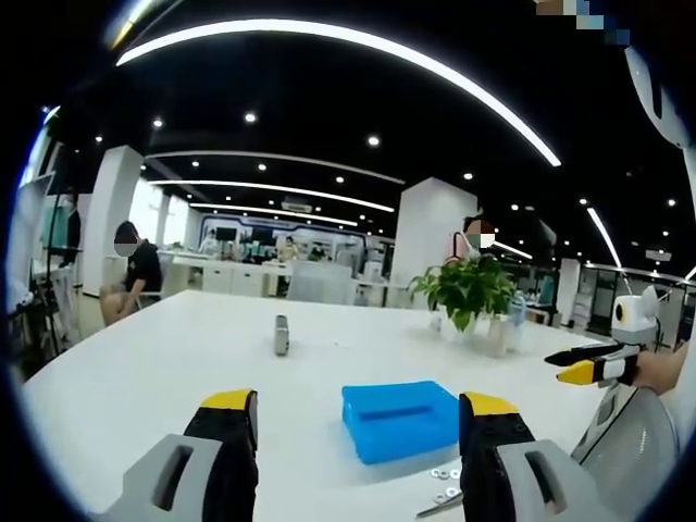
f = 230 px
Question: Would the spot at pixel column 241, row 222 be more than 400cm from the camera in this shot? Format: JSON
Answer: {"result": true}

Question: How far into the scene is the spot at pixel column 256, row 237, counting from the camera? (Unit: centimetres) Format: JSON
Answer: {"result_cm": 494.0}

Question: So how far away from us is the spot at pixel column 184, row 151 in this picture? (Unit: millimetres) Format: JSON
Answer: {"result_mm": 2596}

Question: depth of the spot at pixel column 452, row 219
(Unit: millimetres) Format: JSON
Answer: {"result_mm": 3281}

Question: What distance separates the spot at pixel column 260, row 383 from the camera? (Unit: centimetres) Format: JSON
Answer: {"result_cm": 36.4}

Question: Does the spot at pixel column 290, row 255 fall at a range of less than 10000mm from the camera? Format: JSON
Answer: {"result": true}

